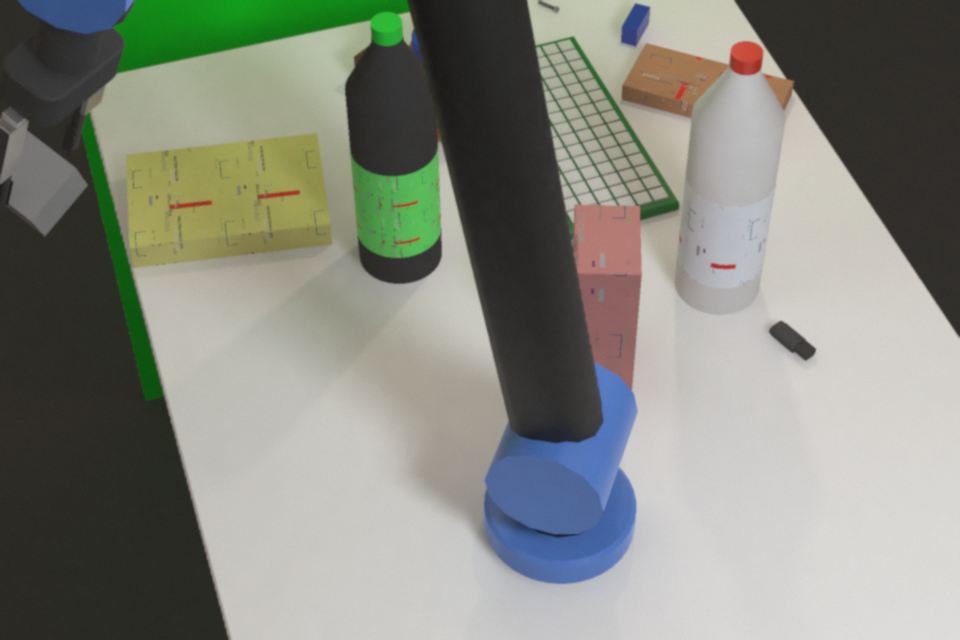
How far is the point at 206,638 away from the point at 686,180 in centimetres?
121.8

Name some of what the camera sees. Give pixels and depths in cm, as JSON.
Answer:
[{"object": "plug", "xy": [792, 340], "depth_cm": 179.2}, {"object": "box", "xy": [610, 282], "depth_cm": 164.5}]

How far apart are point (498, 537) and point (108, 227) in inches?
47.13

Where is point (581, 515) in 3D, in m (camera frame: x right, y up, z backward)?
(0.088, -0.169, -1.541)

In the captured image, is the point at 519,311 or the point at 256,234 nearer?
the point at 519,311

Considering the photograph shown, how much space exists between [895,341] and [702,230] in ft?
0.772

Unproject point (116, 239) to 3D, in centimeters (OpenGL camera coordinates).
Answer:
(-53.7, 11.9, -263.9)

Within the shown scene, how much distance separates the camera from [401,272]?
1853mm

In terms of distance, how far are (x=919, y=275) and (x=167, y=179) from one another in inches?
62.71

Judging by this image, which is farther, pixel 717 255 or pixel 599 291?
pixel 717 255

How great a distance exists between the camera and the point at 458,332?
1.821 meters

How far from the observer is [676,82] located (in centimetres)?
204.1

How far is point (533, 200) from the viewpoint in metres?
1.325

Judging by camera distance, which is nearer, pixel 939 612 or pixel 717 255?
pixel 939 612

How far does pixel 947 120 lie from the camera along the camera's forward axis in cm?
334.7

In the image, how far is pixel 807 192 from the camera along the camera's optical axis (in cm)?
195.1

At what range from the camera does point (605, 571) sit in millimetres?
1621

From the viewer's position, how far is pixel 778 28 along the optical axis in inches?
139.04
